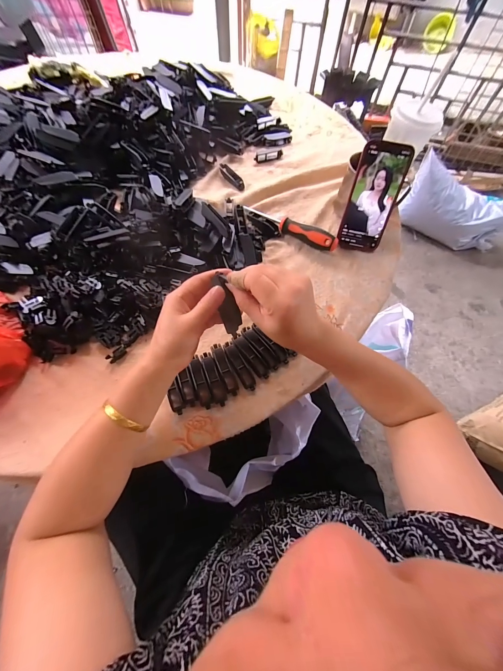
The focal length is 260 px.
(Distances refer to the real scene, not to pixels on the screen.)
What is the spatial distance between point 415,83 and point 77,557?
224.0 centimetres

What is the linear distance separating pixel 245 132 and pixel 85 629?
788 millimetres

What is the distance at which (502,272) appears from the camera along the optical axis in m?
1.24

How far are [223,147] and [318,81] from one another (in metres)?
1.49

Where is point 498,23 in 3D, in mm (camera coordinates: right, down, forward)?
(1007, -1273, 1062)

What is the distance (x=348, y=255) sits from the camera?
1.546 ft

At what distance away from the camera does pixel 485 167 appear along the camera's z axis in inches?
54.23

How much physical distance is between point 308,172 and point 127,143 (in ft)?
1.19

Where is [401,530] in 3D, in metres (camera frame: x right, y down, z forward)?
(0.150, 0.195, 0.260)

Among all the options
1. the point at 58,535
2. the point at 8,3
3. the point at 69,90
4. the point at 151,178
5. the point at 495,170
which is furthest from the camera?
the point at 495,170

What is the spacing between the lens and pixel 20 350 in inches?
13.48

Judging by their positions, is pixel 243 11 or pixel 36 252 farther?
pixel 243 11

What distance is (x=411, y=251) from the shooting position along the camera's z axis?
127.6 cm

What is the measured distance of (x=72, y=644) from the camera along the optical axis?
189 mm

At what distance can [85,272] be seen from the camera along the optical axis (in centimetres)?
39.8

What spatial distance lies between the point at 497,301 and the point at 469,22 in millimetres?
1213

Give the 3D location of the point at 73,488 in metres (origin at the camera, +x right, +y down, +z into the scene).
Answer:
(-0.171, 0.147, 0.251)

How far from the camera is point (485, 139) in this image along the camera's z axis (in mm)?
1329

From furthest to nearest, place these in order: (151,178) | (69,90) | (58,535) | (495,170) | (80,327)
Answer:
(495,170) > (69,90) > (151,178) > (80,327) > (58,535)

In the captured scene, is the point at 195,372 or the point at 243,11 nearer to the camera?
the point at 195,372

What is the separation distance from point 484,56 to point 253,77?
48.64 inches

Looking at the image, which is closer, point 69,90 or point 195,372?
point 195,372

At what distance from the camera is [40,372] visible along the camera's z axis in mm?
354
